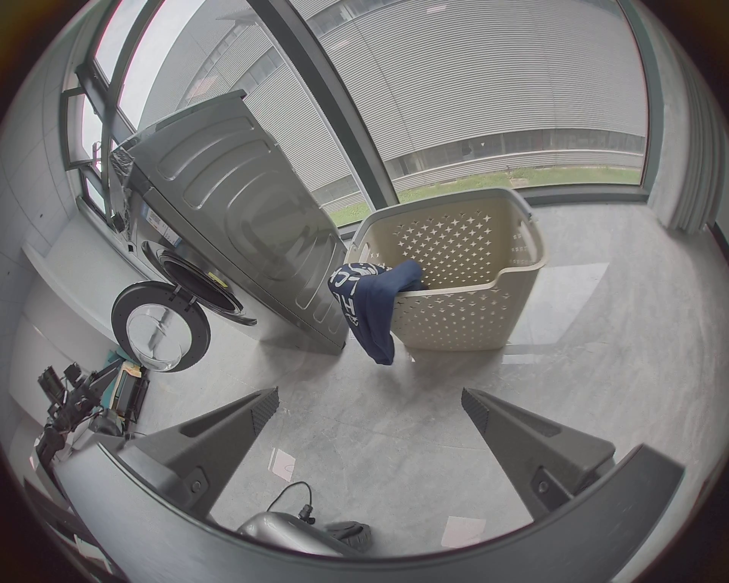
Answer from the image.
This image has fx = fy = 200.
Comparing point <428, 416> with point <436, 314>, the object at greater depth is point <428, 416>.
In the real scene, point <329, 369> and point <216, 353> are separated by 1.000 meters, point to point.
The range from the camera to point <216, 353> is 1.127 meters.
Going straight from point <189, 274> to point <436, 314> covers 0.844 meters.
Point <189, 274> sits 0.595 meters from the camera.
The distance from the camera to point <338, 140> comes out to 0.661 meters.
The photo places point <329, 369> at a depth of 0.691 meters.
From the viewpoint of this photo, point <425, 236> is 0.514 meters away.
